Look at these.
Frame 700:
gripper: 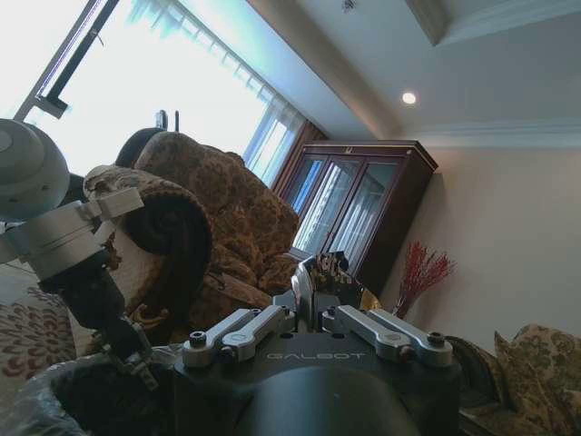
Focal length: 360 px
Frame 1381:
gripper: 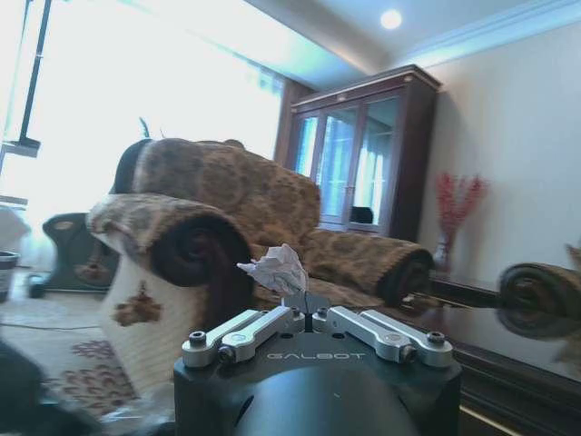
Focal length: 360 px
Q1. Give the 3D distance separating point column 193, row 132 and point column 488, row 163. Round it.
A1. 2.4 m.

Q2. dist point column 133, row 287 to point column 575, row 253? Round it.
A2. 1.7 m.

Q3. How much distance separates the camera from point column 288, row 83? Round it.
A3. 3.8 m.

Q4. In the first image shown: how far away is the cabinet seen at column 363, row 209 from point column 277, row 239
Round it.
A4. 1.3 m.

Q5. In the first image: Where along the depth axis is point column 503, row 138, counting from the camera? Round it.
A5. 2.8 m.

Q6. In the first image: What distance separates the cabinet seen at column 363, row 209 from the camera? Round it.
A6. 3.0 m.

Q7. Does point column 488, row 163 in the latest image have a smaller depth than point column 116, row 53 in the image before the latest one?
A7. Yes.

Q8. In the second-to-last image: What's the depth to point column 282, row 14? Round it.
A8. 2.7 m.

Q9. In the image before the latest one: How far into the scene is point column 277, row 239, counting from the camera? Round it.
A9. 1.9 m.

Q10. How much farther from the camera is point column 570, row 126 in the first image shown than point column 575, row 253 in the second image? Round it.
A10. 1.0 m.

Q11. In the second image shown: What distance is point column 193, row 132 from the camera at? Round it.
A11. 3.2 m.

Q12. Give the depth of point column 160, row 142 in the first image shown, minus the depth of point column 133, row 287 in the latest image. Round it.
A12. 0.4 m.

